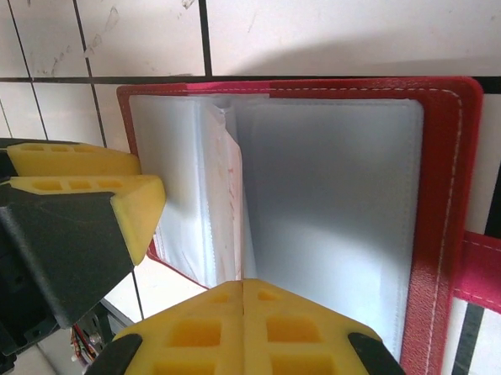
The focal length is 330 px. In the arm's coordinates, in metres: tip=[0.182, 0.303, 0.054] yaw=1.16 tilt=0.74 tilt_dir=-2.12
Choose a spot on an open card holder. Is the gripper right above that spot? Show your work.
Open card holder: pixel (442, 223)
Spot straight below the gripper: (307, 247)
Offset right in the image ≈ 0.037 m
Offset up in the image ≈ 0.022 m
Image right, in the arm's axes = (cos(yaw), sin(yaw)) = (cos(1.16), sin(1.16)) = (0.399, 0.917)
Image up, in the arm's axes = (-sin(yaw), cos(yaw)) = (-0.917, 0.399)
Move = offset right × image right + offset up × image up = 0.037 × (0.399, 0.917) + 0.022 × (-0.917, 0.399) = (-0.005, 0.043) m
Target = tip + move = (0.182, 0.303) + (-0.005, 0.043) = (0.177, 0.346) m
Distance to move = √((-0.005)² + 0.043²) = 0.043 m
Lined up (within 0.02 m)? 0.043 ≥ 0.02, so no
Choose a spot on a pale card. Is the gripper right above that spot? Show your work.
Pale card: pixel (234, 198)
Spot straight below the gripper: (307, 247)
Offset right in the image ≈ -0.032 m
Offset up in the image ≈ 0.010 m
Image right, in the arm's axes = (cos(yaw), sin(yaw)) = (cos(1.16), sin(1.16)) = (0.399, 0.917)
Image up, in the arm's axes = (-sin(yaw), cos(yaw)) = (-0.917, 0.399)
Move = offset right × image right + offset up × image up = -0.032 × (0.399, 0.917) + 0.010 × (-0.917, 0.399) = (-0.022, -0.025) m
Target = tip + move = (0.182, 0.303) + (-0.022, -0.025) = (0.160, 0.278) m
Distance to move = √((-0.022)² + (-0.025)²) = 0.033 m
Lined up (within 0.02 m)? 0.033 ≥ 0.02, so no
